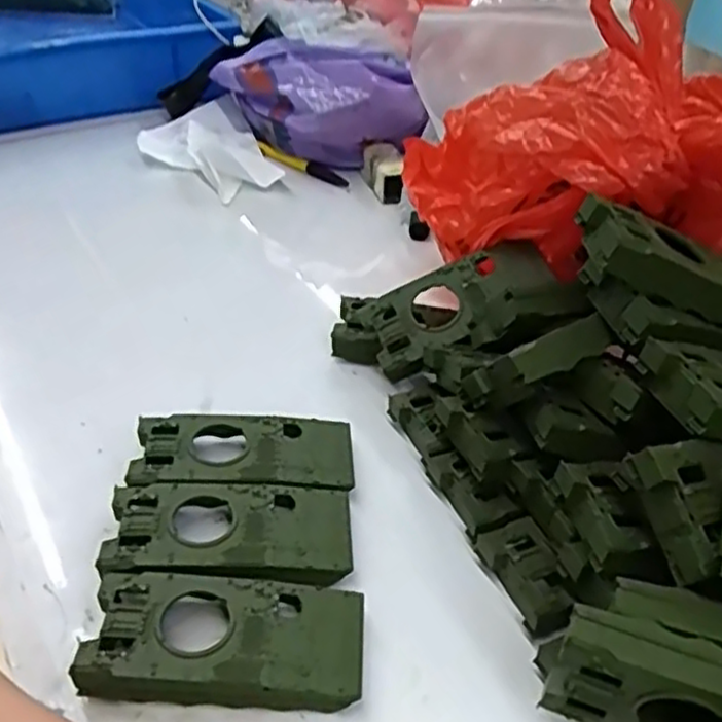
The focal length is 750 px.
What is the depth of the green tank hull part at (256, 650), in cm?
29.4
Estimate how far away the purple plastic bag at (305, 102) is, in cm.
66.1
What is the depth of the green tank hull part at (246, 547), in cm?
33.2
